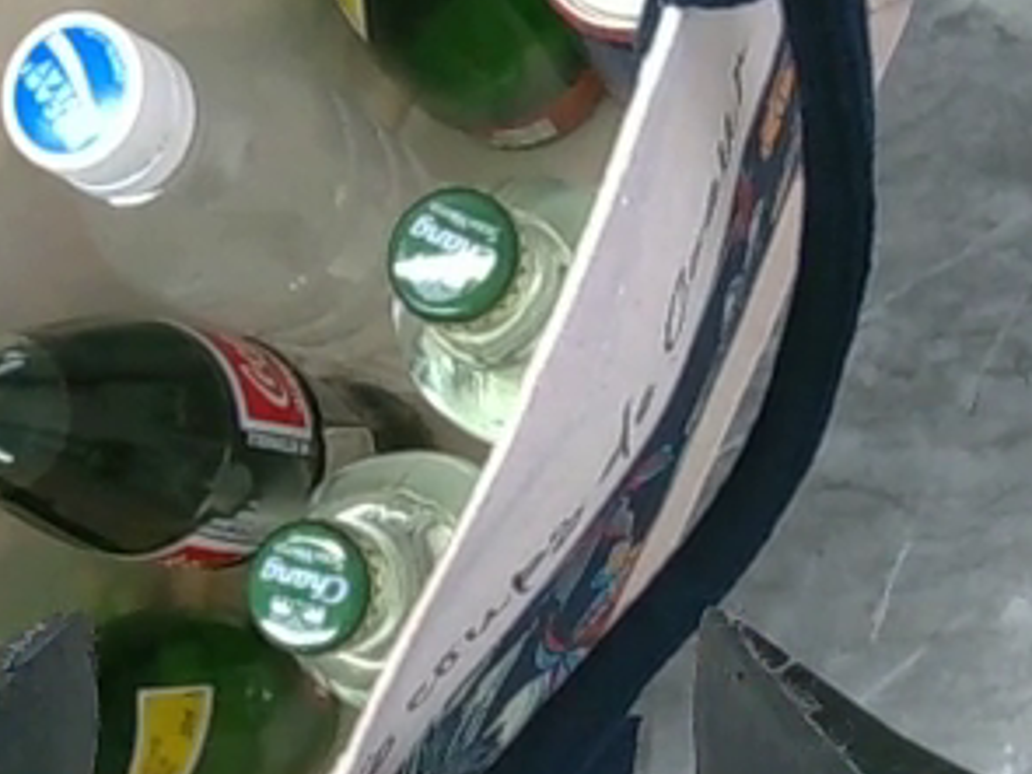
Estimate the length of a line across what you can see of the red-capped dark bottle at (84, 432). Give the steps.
Physical size ≈ 4.6 cm
Edges: (61, 537), (109, 322)
Size in pixels = √((109 - 61)² + (537 - 322)²) = 220 px
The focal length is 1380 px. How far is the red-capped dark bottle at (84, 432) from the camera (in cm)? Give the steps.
Depth = focal length × physical size / size in pixels = 1380 × 4.6 / 220 = 28.9 cm
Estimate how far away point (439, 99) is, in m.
0.39
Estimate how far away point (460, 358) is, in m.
0.30
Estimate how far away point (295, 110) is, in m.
0.29
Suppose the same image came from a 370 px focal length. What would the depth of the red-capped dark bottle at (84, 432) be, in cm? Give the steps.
Depth = focal length × physical size / size in pixels = 370 × 4.6 / 220 = 7.7 cm
